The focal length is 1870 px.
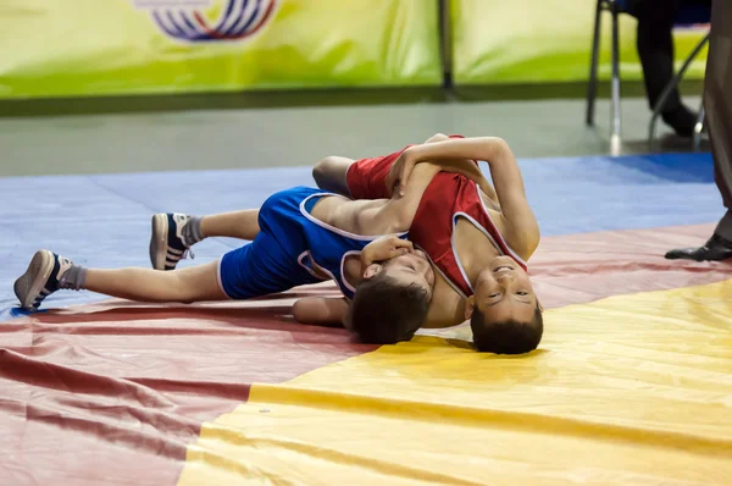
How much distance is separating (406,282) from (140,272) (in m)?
1.24

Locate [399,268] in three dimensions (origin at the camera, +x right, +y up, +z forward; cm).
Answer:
(9, -6, 482)

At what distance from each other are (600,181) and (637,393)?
527 centimetres

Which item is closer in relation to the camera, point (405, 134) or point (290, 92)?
point (405, 134)

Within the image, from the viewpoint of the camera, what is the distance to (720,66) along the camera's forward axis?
6.48 metres

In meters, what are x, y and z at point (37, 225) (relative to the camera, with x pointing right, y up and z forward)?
(-1.32, 0.07, 7.48)

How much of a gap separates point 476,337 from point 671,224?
322cm

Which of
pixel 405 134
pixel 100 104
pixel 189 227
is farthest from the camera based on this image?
pixel 100 104

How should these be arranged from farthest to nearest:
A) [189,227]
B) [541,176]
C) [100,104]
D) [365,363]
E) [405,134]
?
1. [100,104]
2. [405,134]
3. [541,176]
4. [189,227]
5. [365,363]

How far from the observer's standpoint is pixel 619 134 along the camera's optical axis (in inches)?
467

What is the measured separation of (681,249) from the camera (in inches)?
266

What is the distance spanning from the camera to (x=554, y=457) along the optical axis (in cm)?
364

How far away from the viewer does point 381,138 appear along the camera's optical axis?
11.7 meters

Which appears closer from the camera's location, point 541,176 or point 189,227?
point 189,227

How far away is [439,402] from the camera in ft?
13.2

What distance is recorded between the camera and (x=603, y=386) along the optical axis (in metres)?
4.36

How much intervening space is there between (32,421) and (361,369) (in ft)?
3.00

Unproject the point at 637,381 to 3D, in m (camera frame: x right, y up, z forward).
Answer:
(0.64, -0.33, 4.41)

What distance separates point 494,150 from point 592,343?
618 millimetres

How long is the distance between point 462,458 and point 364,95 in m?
11.4

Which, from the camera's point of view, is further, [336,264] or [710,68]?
[710,68]

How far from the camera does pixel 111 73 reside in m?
14.3

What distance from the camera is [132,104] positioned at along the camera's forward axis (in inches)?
555
